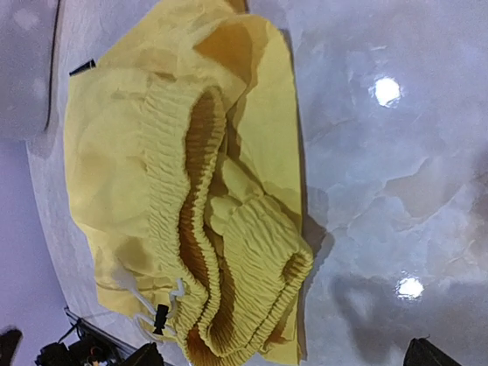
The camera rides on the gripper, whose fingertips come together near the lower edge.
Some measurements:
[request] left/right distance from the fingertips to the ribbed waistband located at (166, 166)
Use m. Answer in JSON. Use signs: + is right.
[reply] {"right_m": -0.07}
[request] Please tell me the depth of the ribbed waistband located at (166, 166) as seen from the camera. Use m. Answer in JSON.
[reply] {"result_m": 0.18}
